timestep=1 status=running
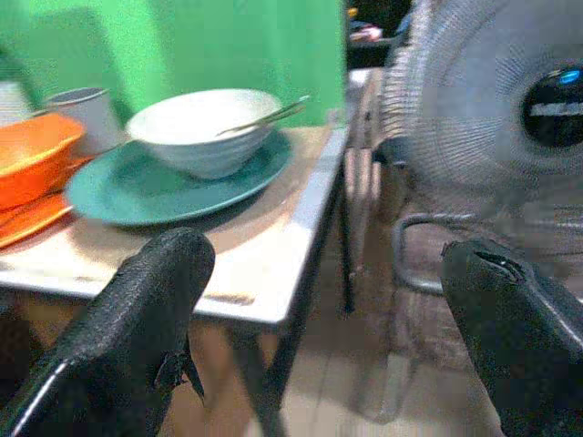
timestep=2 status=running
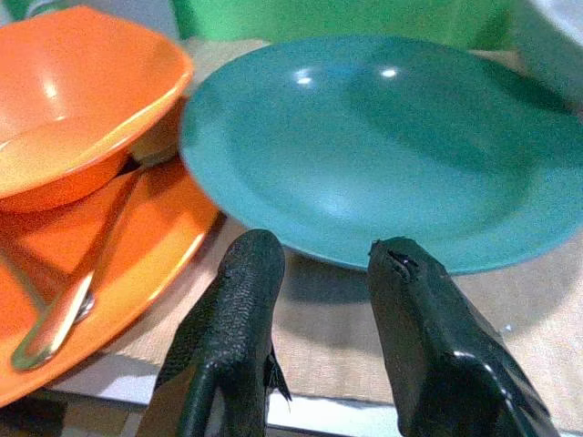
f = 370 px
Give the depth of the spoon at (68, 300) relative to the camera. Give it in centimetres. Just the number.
17.2

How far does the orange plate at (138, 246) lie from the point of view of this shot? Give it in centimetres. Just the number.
19.7

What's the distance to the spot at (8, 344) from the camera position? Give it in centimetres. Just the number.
15.9

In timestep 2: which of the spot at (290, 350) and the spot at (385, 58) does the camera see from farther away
spot at (385, 58)

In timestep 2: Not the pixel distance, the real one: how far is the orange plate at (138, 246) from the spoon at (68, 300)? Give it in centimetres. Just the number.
4.1

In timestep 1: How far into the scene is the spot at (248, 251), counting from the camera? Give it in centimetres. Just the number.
30.1

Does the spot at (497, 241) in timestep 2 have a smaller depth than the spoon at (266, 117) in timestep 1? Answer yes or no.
Yes

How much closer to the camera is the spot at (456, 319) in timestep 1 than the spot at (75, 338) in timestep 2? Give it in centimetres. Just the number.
6.8

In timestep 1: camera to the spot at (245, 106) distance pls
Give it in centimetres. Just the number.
44.9

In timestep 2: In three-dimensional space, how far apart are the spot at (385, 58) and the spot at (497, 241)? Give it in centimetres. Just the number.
16.7

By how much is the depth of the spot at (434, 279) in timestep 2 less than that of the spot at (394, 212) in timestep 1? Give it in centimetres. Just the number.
76.7

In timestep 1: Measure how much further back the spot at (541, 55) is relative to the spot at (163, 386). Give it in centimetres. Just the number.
38.4

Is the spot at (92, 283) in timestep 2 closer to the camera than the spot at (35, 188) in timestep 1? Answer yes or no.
Yes

